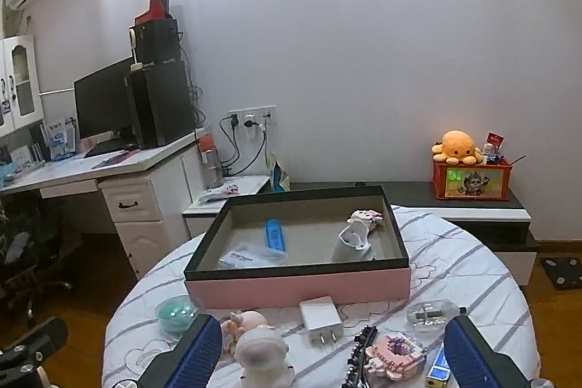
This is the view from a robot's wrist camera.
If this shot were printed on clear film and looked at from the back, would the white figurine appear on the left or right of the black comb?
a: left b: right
b
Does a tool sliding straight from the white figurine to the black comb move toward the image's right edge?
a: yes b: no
a
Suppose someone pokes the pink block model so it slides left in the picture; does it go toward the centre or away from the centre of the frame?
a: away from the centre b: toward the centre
b
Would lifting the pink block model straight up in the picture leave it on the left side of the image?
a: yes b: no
b
